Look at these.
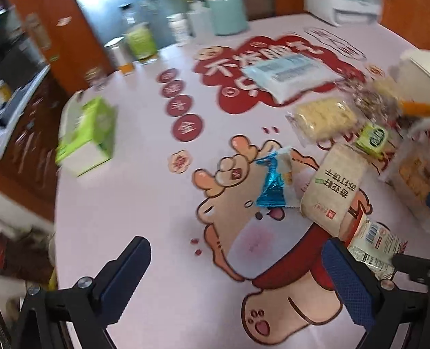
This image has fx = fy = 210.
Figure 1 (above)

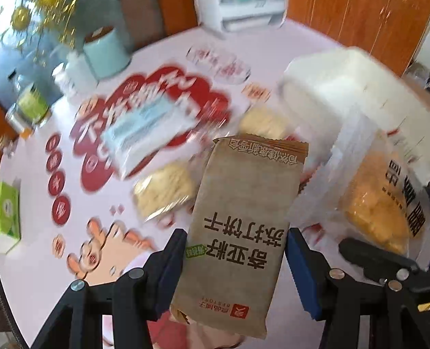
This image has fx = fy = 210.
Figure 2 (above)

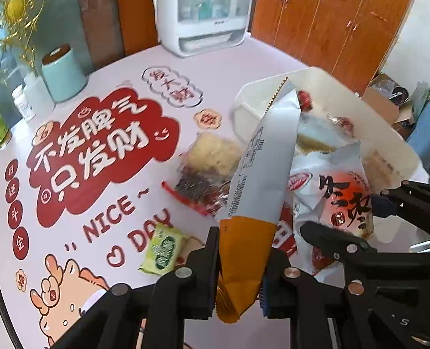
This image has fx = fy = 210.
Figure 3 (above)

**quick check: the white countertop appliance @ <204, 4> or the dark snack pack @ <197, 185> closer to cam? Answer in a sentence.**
Out of the white countertop appliance @ <204, 4> and the dark snack pack @ <197, 185>, closest to the camera is the dark snack pack.

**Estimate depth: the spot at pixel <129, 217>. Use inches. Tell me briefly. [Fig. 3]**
The spot at pixel <129, 217> sits 11.1 in from the camera.

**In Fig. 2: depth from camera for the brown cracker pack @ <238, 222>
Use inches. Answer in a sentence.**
Along the camera's viewing axis, the brown cracker pack @ <238, 222> is 4.4 in out.

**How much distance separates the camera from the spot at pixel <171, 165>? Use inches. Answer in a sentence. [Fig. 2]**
The camera is separated from the spot at pixel <171, 165> by 11.3 in.

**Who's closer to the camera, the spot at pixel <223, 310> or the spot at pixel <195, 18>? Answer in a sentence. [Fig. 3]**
Between the spot at pixel <223, 310> and the spot at pixel <195, 18>, the lens is nearest to the spot at pixel <223, 310>.

